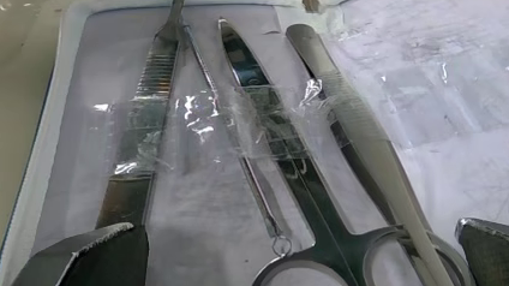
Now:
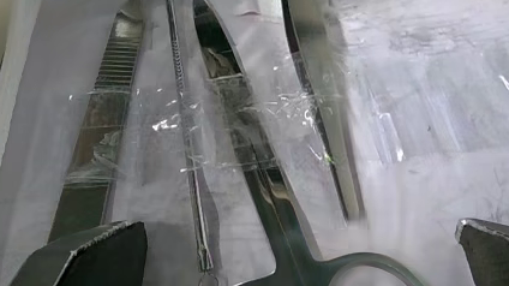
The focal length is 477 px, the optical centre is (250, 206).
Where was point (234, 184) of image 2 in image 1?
[270, 172]
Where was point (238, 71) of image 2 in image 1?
[265, 82]
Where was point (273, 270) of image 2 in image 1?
[313, 244]
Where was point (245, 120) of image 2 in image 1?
[277, 120]
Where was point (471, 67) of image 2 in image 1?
[481, 65]
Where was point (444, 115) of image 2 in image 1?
[460, 107]
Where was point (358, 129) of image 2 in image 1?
[381, 121]
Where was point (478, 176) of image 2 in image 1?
[496, 156]
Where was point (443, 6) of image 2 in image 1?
[451, 15]
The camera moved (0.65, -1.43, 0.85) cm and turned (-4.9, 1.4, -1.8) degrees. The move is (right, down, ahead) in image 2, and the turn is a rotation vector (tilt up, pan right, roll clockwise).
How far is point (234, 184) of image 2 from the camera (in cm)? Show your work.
In image 1: (270, 172)
Lens distortion: small
Corrected for the turn = (270, 172) rotated by (4.9, -1.4, 1.8) degrees = (260, 131)
Parallax in y = 131 - 184 = -53 px
Pixels from centre = 131 - 206 = -75 px
Depth = (focal length · move down - pixels from centre · move ahead) / parallax = (477 · (-1.43) - (-75) · 0.85) / (-53) = (-682.11 - (-63.75)) / (-53) = -618.36 / (-53) = 11.7 cm
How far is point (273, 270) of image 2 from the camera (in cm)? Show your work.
In image 1: (313, 244)
Lens distortion: small
Corrected for the turn = (313, 244) rotated by (4.9, -1.4, 1.8) degrees = (300, 205)
Parallax in y = 205 - 270 = -65 px
Pixels from centre = 205 - 206 = -1 px
Depth = (focal length · move down - pixels from centre · move ahead) / parallax = (477 · (-1.43) - (-1) · 0.85) / (-65) = (-682.11 - (-0.85)) / (-65) = -681.26 / (-65) = 10.5 cm
